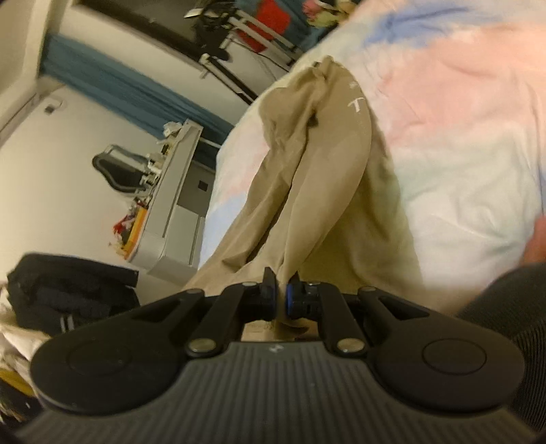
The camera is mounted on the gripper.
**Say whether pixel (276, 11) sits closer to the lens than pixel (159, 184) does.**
Yes

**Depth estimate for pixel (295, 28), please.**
About 1.23 meters

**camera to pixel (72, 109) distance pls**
About 1.73 meters

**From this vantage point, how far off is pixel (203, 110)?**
About 2.08 meters

